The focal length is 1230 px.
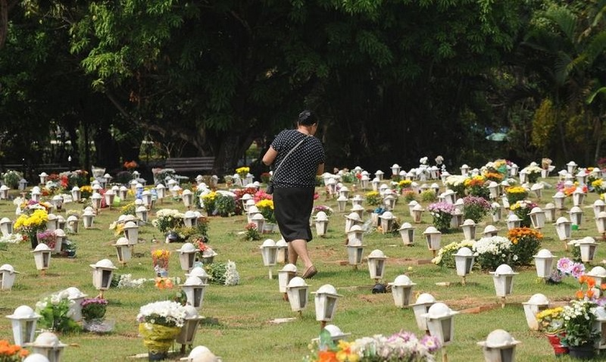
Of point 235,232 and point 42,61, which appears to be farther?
point 42,61

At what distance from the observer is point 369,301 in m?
12.0

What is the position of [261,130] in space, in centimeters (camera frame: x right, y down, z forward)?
(-117, -143, 3494)

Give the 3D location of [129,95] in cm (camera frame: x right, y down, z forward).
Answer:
(-522, -256, 3703)

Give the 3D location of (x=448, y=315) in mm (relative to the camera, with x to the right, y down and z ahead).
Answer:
(984, 907, 8320)

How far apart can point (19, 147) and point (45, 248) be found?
27751 mm

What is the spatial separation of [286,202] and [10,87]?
79.6 feet

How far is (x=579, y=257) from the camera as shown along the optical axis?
48.5 ft

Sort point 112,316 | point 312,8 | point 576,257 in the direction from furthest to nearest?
point 312,8, point 576,257, point 112,316

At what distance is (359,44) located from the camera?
104 ft

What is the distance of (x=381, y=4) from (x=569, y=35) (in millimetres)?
8129

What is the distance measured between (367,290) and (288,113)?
21.2 m

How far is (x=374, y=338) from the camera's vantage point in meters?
6.47

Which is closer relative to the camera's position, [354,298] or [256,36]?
[354,298]

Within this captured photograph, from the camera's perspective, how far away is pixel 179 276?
46.6 ft

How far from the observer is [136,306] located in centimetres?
1185

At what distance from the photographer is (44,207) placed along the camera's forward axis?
65.7 ft

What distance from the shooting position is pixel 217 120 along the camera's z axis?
3198cm

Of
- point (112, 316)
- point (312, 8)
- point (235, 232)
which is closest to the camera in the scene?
point (112, 316)

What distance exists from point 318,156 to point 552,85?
26513mm

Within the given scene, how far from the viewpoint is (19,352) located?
7434mm

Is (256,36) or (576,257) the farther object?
(256,36)

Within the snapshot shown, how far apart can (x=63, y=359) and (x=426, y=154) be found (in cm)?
2852
